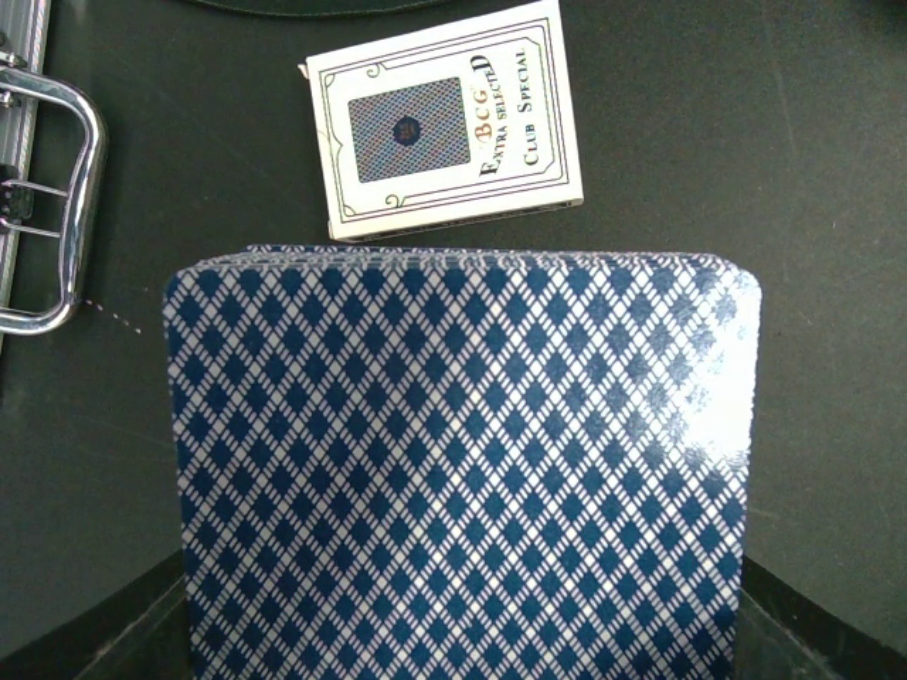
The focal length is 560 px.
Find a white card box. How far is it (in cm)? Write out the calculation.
Location: (447, 121)
Endpoints: (317, 145), (570, 101)
Size in the image = √((570 - 317)² + (145 - 101)²) = 257 px
Actual size ≈ 8.8 cm
Depth = focal length × actual size / size in the image = 560 × 8.8 / 257 = 19.2 cm
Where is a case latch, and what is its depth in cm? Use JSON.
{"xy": [14, 201], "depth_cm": 23.1}
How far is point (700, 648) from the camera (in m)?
0.068
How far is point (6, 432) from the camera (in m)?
0.260
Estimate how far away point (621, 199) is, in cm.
19.6
